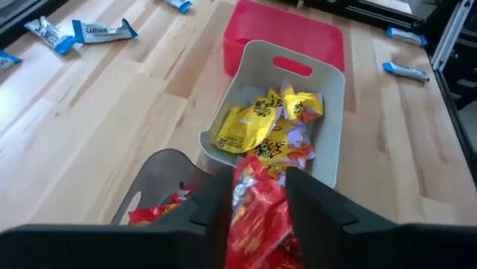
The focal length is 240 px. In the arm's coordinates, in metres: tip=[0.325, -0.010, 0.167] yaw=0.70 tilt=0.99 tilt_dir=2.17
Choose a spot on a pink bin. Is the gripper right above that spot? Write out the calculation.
Pink bin: at (261, 22)
Spot straight below the gripper: (223, 255)
Error right in the picture ≈ 0.045 m
Error up in the picture ≈ 0.365 m
Picture right, in the arm's axes = (cos(yaw), sin(yaw)) = (cos(0.70), sin(0.70)) = (0.765, 0.644)
Picture up, in the arm's axes = (-sin(yaw), cos(yaw)) = (-0.644, 0.765)
Move = error right × picture right + error up × picture up = 0.045 × (0.765, 0.644) + 0.365 × (-0.644, 0.765) = (-0.201, 0.308) m
Goal = tip + move = (0.325, -0.010) + (-0.201, 0.308) = (0.124, 0.298) m
Distance to move = √((-0.201)² + 0.308²) = 0.368 m
Lined up (within 0.02 m)? 0.368 ≥ 0.02, so no
